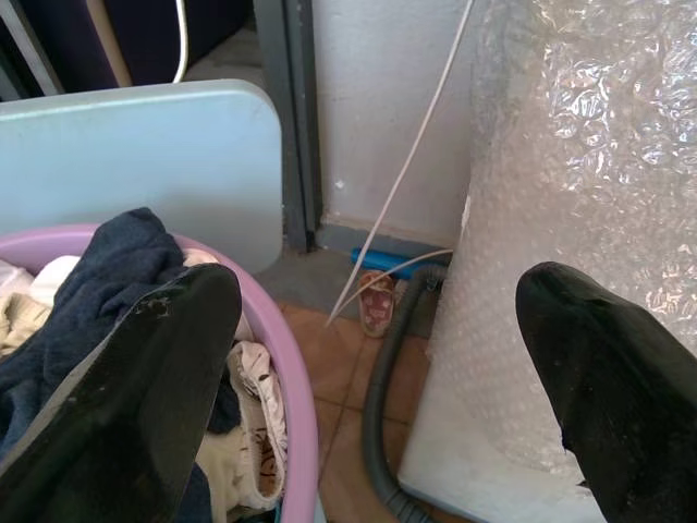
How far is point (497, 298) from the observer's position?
257mm

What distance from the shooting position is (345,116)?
86.7cm

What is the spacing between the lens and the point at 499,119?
20.4 cm

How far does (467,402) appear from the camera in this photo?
333 millimetres

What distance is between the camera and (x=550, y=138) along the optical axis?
18.5 centimetres

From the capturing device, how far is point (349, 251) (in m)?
1.056

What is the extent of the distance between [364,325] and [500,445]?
0.639 m

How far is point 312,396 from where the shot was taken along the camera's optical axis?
0.774ft

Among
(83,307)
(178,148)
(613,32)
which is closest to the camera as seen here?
(613,32)

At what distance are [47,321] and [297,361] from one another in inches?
5.47

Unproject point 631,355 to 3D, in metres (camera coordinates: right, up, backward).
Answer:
(0.041, -0.014, -0.065)

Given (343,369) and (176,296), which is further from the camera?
(343,369)

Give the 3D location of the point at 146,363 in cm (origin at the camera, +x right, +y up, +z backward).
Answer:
(-3.0, -1.5, -6.3)

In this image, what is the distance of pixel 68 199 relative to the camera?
1.160 ft

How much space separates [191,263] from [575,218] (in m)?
0.226

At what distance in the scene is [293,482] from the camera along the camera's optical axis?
0.207 m

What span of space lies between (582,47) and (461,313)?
0.178m

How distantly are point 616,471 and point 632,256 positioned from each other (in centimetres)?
15.1

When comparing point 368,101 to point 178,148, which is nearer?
point 178,148

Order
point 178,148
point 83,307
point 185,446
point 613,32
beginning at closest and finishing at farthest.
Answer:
point 185,446 < point 613,32 < point 83,307 < point 178,148

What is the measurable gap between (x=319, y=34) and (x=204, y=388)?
80.8 cm

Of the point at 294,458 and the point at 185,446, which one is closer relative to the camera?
the point at 185,446

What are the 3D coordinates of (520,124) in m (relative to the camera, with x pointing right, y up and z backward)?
(0.073, 0.060, -0.194)
